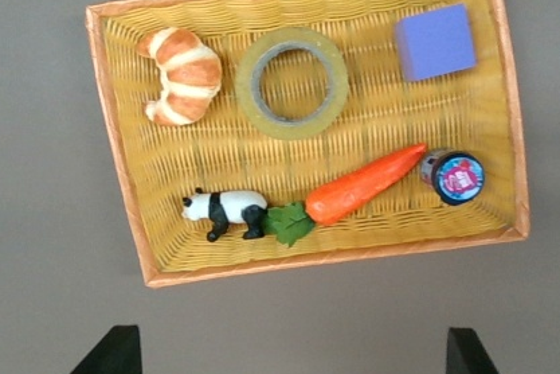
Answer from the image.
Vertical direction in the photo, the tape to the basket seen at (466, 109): down.
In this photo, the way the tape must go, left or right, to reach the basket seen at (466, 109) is right.
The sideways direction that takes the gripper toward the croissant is left.
